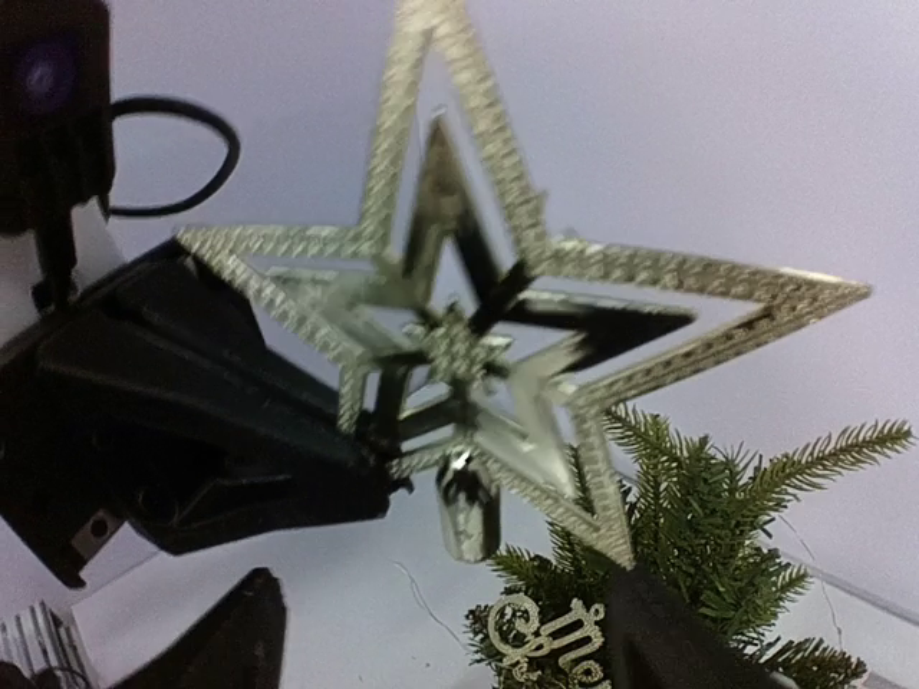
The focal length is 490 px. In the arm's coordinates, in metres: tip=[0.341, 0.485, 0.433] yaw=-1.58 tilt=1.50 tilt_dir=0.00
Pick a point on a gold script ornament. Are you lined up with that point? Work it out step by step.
Gold script ornament: at (553, 643)
Going straight down, the gripper lands at: (446, 596)
Error right in the image ≈ 0.038 m
Error up in the image ≈ 0.032 m (measured parallel to the ground, though from here the point appears below the landing spot)
Image right, in the arm's axes = (cos(yaw), sin(yaw)) = (cos(-1.58), sin(-1.58)) = (-0.009, -1.000)
Image up, in the arm's axes = (-sin(yaw), cos(yaw)) = (1.000, -0.009)
Move = error right × image right + error up × image up = 0.038 × (-0.009, -1.000) + 0.032 × (1.000, -0.009) = (0.032, -0.038) m
New position = tip + move = (0.341, 0.485) + (0.032, -0.038) = (0.373, 0.447) m
Length of the move = √(0.032² + (-0.038)²) = 0.050 m
Lined up (within 0.02 m)? 0.050 ≥ 0.02, so no
